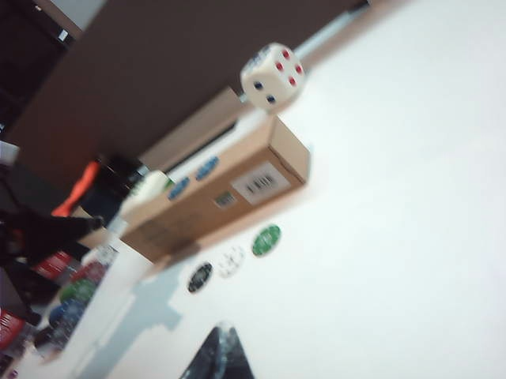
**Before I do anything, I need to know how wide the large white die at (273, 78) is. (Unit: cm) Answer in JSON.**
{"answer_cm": 10.7}

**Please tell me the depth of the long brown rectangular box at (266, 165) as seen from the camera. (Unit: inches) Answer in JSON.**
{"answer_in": 15.3}

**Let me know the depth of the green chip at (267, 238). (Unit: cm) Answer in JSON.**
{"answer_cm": 37.7}

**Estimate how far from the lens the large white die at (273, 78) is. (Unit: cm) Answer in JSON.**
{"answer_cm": 58.4}

